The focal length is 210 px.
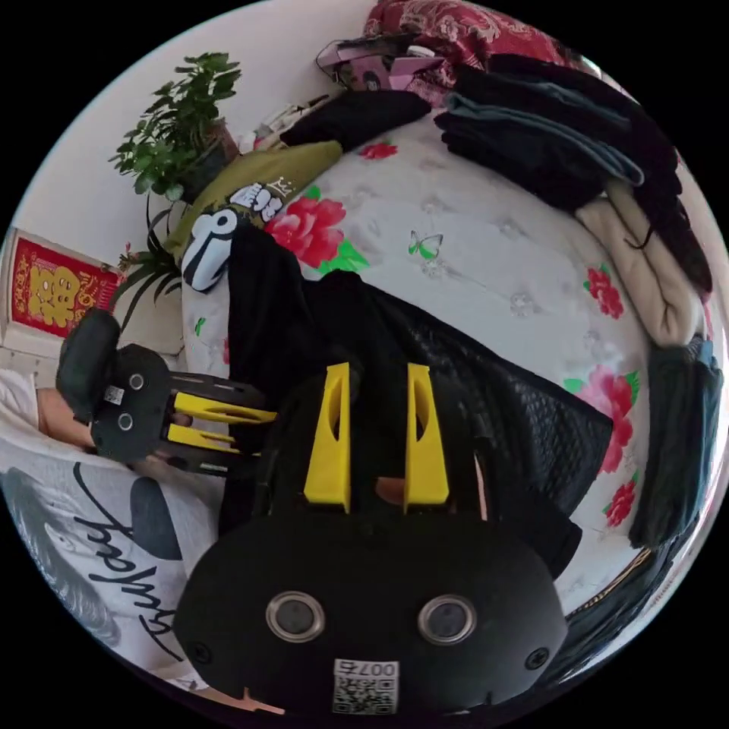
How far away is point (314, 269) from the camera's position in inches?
10.76

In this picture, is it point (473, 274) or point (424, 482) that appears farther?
point (473, 274)

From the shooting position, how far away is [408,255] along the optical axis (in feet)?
0.796

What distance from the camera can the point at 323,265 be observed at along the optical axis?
0.271 m

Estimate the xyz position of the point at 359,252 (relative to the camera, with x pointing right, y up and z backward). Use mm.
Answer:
(-9, 159, -259)

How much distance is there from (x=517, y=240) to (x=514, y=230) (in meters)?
0.018

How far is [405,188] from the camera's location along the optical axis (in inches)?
10.10

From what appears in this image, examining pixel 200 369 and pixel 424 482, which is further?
pixel 200 369

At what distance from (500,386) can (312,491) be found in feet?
0.673

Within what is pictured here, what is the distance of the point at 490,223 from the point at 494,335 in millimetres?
165

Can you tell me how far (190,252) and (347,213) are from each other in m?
0.277

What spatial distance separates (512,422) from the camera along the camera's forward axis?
186mm

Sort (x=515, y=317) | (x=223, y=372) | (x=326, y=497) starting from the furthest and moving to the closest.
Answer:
(x=223, y=372) > (x=515, y=317) > (x=326, y=497)

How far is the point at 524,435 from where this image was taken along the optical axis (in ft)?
0.593

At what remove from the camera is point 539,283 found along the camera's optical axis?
19.8 centimetres

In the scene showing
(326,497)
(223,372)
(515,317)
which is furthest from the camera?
(223,372)

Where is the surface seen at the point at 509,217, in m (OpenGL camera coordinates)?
(0.204, 0.219, -0.214)

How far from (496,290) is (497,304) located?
18mm

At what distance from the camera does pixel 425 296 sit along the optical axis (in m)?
0.232

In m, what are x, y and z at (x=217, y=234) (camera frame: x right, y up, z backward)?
(-0.247, 0.227, -0.258)

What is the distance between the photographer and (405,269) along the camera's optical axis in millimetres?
242

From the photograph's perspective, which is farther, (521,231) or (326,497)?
(521,231)

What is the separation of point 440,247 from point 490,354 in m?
0.148
